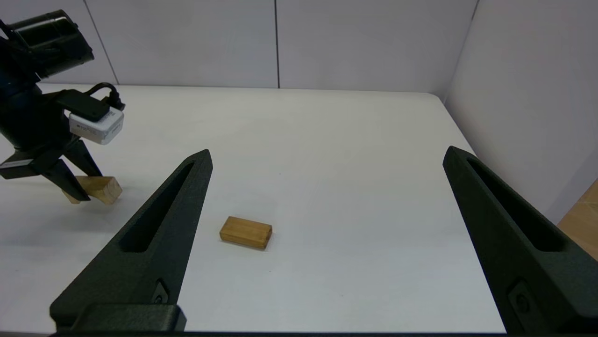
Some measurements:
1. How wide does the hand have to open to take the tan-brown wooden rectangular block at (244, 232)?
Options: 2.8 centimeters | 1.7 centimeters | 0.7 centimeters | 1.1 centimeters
2.8 centimeters
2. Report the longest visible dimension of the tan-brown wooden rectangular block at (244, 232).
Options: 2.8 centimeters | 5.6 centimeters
5.6 centimeters
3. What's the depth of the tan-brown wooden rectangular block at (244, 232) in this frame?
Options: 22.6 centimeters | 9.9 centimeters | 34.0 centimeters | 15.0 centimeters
34.0 centimeters
